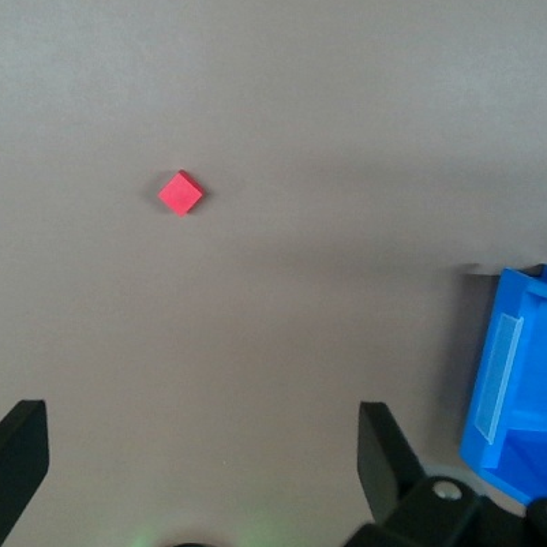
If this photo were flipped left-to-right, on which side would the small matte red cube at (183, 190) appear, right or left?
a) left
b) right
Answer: b
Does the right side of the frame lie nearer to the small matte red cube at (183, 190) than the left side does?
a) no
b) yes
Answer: a
